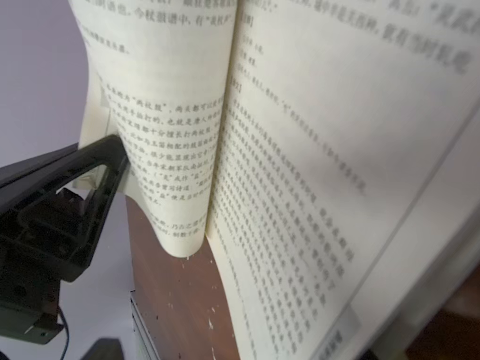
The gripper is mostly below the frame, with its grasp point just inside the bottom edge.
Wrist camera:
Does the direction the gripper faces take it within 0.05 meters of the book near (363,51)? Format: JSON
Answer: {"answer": false}
